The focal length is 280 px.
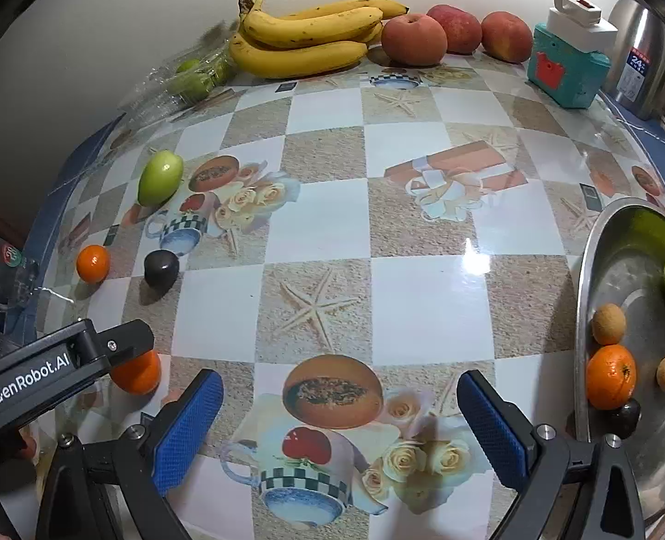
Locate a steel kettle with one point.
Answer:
[649,53]

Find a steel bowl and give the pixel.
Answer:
(616, 270)

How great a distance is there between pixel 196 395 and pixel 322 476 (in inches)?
3.32

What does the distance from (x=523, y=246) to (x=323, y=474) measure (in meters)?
0.179

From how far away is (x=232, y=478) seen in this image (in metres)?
0.124

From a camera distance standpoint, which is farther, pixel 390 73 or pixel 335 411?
pixel 390 73

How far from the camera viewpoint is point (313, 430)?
13.2cm

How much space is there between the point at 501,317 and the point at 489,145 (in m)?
0.139

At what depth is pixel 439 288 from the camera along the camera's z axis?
5.93 inches

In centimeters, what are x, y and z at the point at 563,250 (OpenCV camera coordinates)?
(15.4, -1.7, 14.3)

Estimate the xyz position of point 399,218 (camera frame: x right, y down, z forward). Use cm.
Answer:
(4.2, -3.3, 17.3)

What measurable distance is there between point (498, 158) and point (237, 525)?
0.311 metres

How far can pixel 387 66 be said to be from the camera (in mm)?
256

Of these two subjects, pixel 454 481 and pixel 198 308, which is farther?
pixel 198 308

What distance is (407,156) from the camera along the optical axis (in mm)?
192

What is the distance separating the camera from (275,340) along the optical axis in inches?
6.15

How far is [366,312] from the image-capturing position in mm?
153

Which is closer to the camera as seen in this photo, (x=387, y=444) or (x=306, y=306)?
(x=387, y=444)

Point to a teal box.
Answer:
(566, 72)

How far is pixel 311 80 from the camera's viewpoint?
0.856 feet
